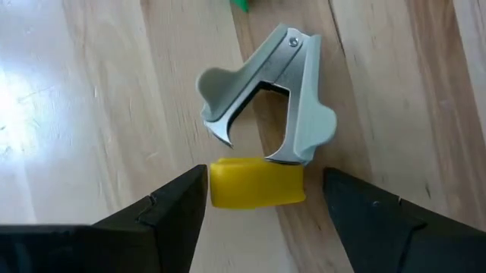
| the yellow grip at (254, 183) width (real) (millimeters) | 18 |
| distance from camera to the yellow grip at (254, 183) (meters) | 0.090 |
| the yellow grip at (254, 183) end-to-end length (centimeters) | 3.5 |
